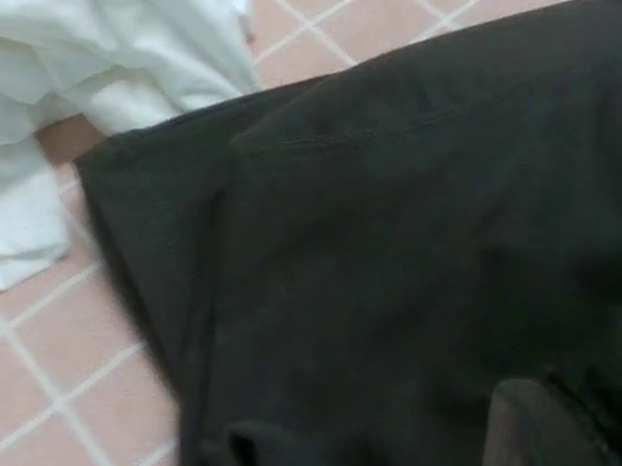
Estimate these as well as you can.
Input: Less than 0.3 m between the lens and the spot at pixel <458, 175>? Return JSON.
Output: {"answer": false}
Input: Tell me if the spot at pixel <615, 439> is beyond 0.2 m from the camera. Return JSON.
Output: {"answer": false}
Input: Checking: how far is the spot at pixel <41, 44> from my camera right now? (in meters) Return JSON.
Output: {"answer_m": 0.380}
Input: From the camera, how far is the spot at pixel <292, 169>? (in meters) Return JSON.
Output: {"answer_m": 0.387}
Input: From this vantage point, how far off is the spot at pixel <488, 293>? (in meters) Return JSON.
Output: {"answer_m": 0.378}
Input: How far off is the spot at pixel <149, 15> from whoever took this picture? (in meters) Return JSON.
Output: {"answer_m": 0.401}
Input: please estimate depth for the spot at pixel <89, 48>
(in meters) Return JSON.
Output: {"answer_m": 0.393}
